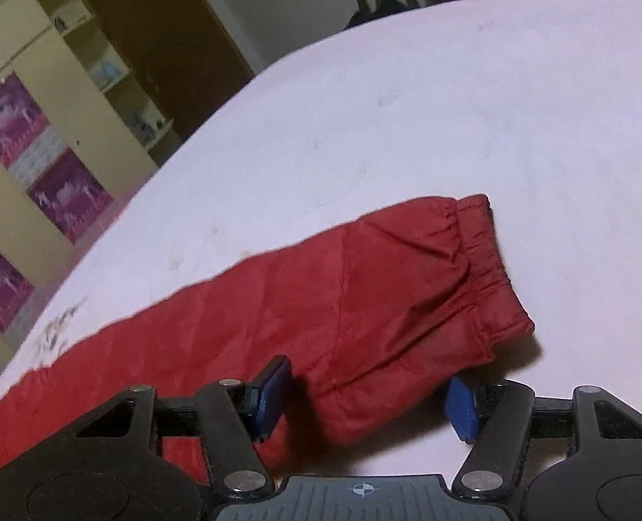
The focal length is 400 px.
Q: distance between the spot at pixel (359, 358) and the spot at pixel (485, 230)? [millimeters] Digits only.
72
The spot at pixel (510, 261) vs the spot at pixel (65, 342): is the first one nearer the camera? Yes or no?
yes
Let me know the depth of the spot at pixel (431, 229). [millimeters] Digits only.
165
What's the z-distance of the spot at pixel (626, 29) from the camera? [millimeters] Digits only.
238
